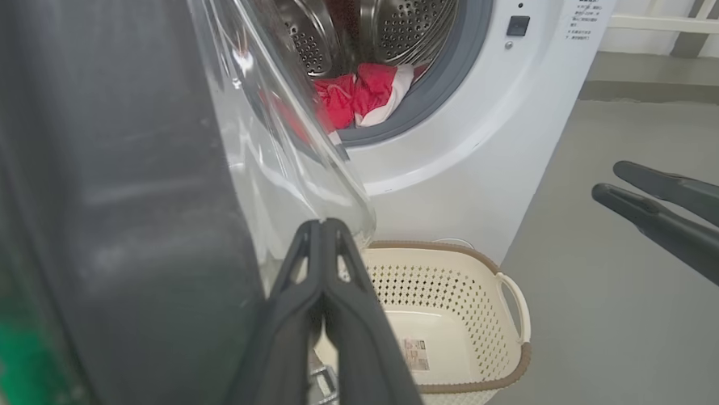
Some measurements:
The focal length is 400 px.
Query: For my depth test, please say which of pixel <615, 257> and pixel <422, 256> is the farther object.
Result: Pixel <615, 257> is the farther one.
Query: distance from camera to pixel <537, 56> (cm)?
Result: 49.6 cm from the camera.
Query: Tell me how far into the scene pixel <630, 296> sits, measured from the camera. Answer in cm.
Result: About 81.3 cm.
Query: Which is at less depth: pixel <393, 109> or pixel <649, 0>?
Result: Pixel <393, 109> is closest.
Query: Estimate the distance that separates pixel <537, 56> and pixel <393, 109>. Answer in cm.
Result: 18.9 cm or so.
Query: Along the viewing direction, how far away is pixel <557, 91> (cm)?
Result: Approximately 51.6 cm.
